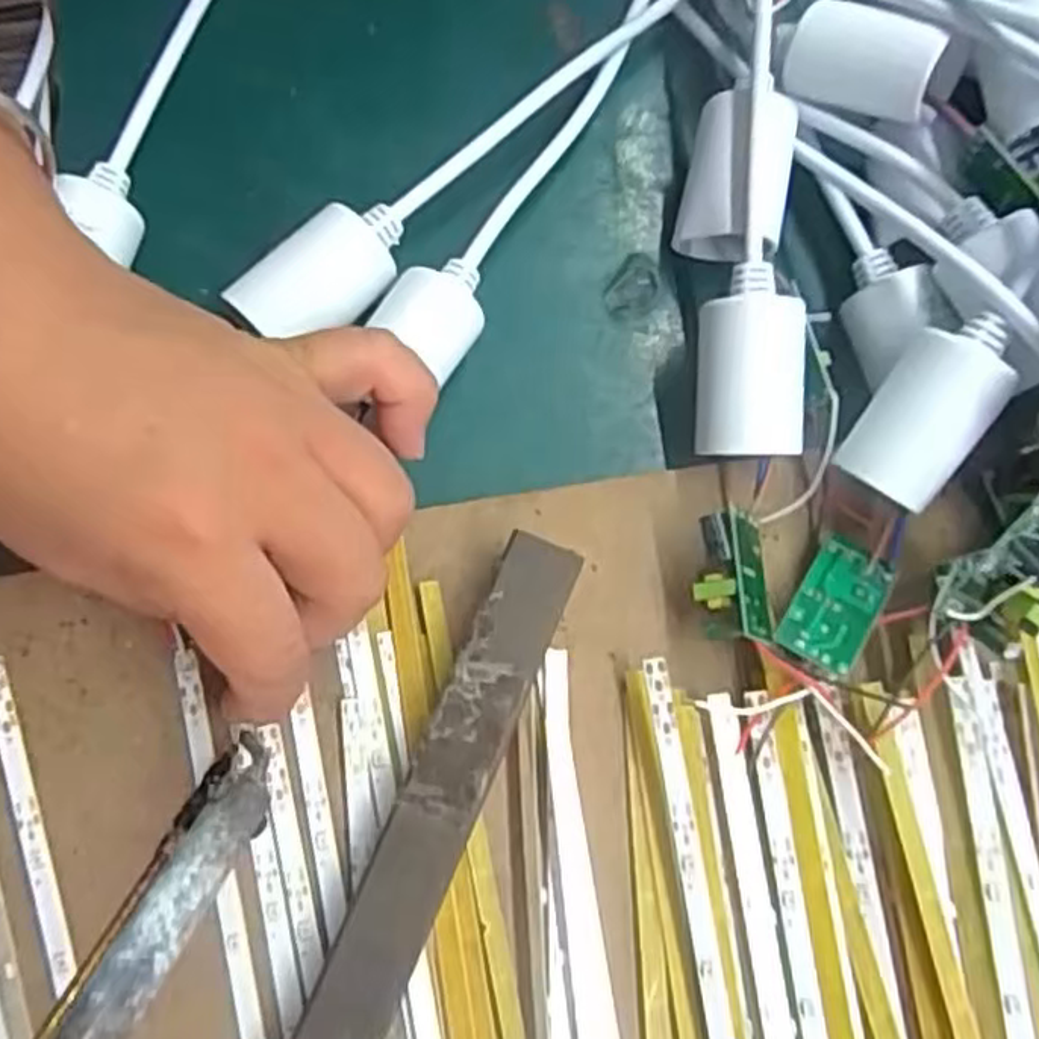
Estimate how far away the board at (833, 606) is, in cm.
25.7
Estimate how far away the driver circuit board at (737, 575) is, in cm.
25.6
